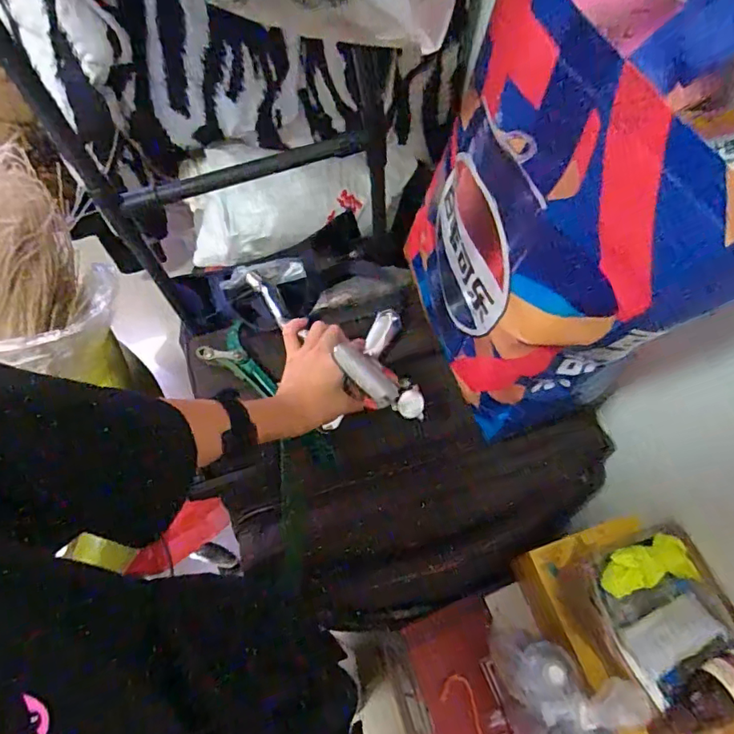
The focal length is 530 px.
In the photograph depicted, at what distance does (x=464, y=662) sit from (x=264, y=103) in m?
0.849

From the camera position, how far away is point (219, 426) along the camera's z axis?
0.459m

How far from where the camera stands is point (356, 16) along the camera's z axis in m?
0.330

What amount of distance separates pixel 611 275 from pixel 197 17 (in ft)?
2.090

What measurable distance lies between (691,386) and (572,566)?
0.827 feet

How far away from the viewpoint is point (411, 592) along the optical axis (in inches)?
25.93

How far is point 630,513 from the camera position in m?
0.699

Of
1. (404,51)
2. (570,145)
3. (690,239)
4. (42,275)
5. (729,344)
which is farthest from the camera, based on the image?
(404,51)

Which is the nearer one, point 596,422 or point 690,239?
point 690,239

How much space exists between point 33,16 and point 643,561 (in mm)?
884

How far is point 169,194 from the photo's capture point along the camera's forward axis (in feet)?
1.729

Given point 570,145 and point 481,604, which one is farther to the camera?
point 481,604

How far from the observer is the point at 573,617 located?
61.9 centimetres

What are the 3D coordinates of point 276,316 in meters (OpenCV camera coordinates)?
(-0.106, -0.059, 0.616)

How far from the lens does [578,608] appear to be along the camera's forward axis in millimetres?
614

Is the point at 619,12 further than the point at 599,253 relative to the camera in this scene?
Yes

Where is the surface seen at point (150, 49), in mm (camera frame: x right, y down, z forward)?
(-287, -421, 696)

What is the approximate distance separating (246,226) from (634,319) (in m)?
0.575

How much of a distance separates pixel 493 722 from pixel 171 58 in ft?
3.215

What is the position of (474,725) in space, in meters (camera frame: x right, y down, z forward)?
(0.141, 0.468, 0.686)

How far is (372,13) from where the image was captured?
0.322 metres

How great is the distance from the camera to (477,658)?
28.01 inches

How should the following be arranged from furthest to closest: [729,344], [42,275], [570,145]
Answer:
[42,275] → [729,344] → [570,145]
